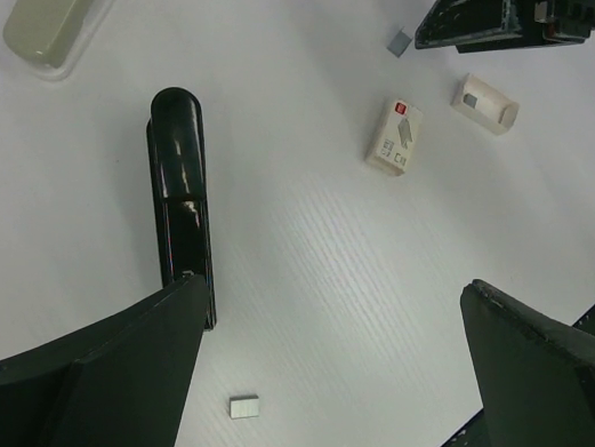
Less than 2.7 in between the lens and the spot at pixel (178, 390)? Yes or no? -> No.
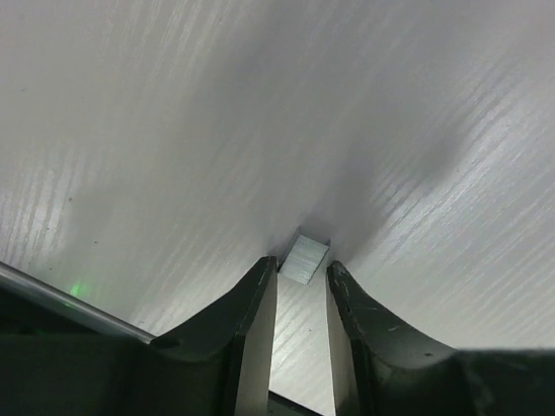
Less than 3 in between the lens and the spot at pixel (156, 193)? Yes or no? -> No.
